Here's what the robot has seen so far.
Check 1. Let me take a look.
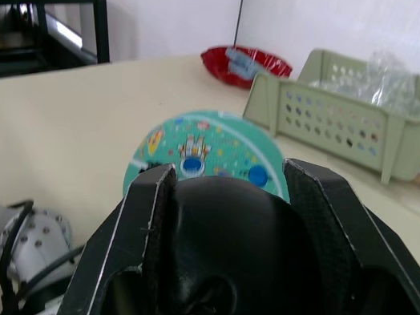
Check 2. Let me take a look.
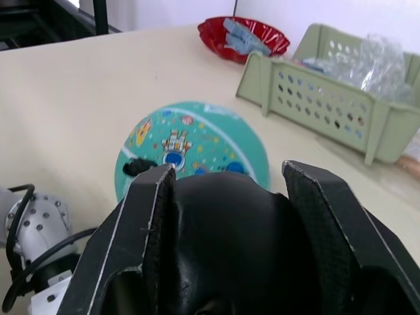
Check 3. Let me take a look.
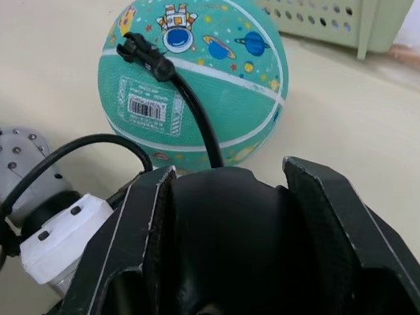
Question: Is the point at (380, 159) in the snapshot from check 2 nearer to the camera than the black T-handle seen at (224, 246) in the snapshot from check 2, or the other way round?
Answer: The black T-handle seen at (224, 246) in the snapshot from check 2 is in front.

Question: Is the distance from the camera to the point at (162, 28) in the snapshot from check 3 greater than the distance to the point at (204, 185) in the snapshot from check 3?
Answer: yes

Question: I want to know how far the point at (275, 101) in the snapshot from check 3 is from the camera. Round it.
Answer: Depth: 0.25 m.

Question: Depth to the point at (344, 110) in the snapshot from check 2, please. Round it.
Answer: 0.51 m.

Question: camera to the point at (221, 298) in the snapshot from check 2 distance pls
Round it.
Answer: 0.06 m from the camera.

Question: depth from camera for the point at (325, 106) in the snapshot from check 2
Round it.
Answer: Its depth is about 0.52 m.

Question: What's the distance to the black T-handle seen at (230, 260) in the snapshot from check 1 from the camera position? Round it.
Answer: About 0.07 m from the camera.

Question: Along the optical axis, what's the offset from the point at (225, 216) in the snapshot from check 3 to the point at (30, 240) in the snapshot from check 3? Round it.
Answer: The gap is 0.09 m.

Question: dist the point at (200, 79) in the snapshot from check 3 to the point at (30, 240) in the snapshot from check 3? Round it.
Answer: roughly 0.14 m

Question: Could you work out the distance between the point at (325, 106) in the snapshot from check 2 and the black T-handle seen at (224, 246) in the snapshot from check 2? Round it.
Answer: Estimated: 0.50 m.

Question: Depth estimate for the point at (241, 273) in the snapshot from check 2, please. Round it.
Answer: Looks like 0.07 m.

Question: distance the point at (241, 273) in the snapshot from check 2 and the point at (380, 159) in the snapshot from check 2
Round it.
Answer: ~0.52 m

